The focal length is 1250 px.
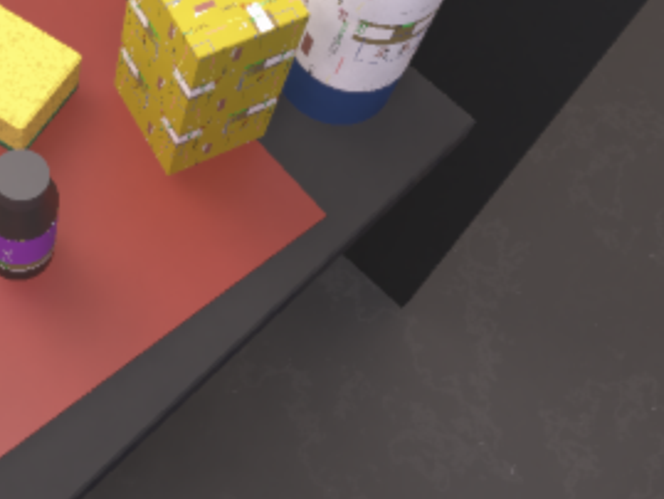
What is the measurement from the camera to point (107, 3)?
0.790 metres

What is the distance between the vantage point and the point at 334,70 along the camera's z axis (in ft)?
2.440

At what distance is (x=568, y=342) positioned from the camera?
1.594 meters

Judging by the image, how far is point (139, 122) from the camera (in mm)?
753

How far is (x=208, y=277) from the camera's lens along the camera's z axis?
72.7cm

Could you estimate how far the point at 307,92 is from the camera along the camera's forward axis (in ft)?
2.540
